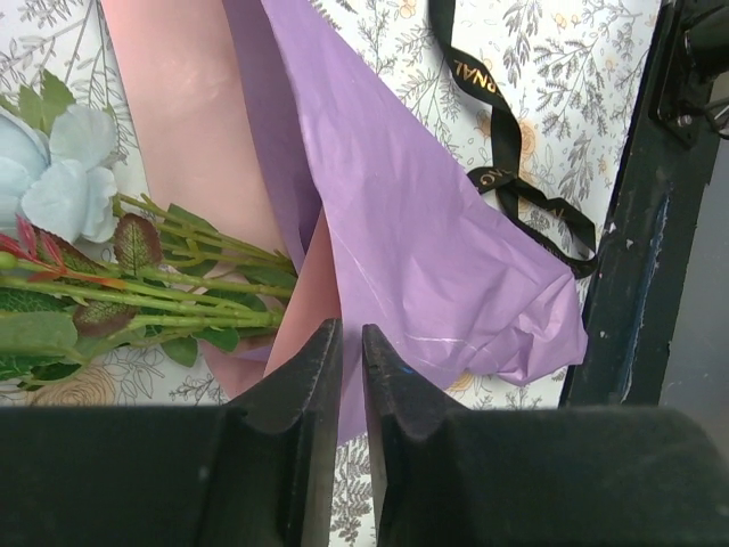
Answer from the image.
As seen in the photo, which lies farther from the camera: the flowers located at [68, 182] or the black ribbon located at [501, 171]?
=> black ribbon
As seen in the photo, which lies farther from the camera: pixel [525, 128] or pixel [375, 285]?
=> pixel [525, 128]
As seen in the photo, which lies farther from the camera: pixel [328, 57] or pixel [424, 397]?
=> pixel [328, 57]
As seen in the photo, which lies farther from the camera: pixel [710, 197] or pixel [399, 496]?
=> pixel [710, 197]
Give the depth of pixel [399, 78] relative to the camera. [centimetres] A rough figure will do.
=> 31
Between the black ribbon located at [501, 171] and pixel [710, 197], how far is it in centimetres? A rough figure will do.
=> 31
